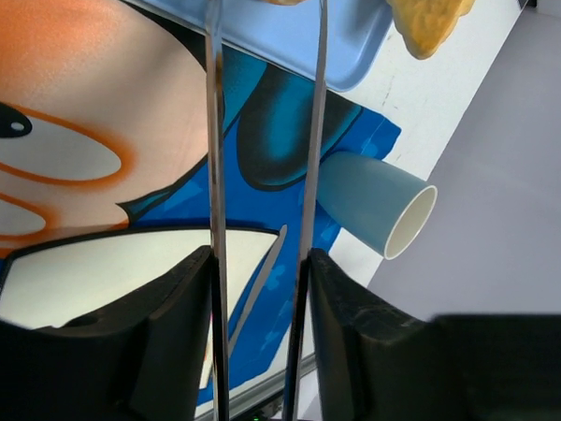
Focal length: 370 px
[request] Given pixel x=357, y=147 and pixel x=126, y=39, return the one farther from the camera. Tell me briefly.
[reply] It would be pixel x=357, y=147.
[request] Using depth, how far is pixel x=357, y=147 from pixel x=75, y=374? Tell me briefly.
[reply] That's roughly 38.6 centimeters.
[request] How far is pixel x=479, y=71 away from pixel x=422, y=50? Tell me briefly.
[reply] About 36.4 centimeters, straight-line.
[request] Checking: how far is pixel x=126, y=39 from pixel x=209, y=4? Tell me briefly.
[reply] Close to 4.9 centimeters.
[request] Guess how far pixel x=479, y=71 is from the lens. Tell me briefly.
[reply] Depth: 55.6 centimeters.
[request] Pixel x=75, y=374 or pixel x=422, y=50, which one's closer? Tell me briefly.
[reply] Pixel x=75, y=374, by the look of it.
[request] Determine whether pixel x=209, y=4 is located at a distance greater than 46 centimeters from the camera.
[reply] nope
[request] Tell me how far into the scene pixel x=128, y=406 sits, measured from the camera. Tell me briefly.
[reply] Around 6.6 centimeters.
